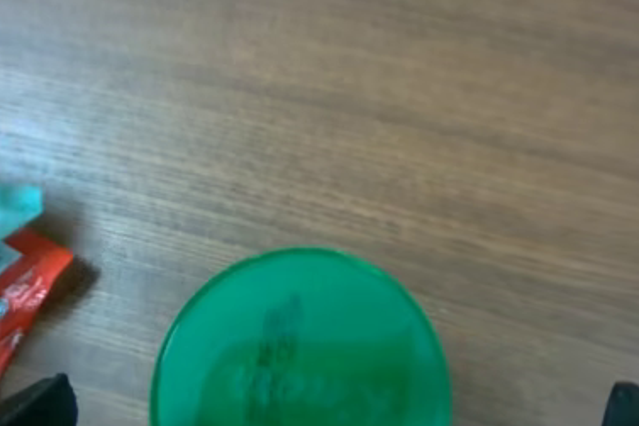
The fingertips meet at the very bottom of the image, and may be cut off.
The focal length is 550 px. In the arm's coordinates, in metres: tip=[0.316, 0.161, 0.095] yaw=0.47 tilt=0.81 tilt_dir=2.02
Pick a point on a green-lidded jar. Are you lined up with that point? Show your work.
Green-lidded jar: pixel (300, 413)
Going straight down, the gripper lands at: (336, 411)
Gap right in the picture ~ -0.008 m
Gap up in the picture ~ 0.000 m
Picture right, in the arm's axes = (cos(yaw), sin(yaw)) = (cos(0.47), sin(0.47)) = (0.892, 0.453)
Picture up, in the arm's axes = (-sin(yaw), cos(yaw)) = (-0.453, 0.892)
Move = gap right * picture right + gap up * picture up = -0.008 * (0.892, 0.453) + 0.000 * (-0.453, 0.892) = (-0.007, -0.004) m
Goal = tip + move = (0.316, 0.161) + (-0.007, -0.004) = (0.309, 0.157) m
Distance to move = sqrt((-0.007)**2 + (-0.004)**2) = 0.008 m
Lined up (within 0.02 m)? 0.008 < 0.02, so yes
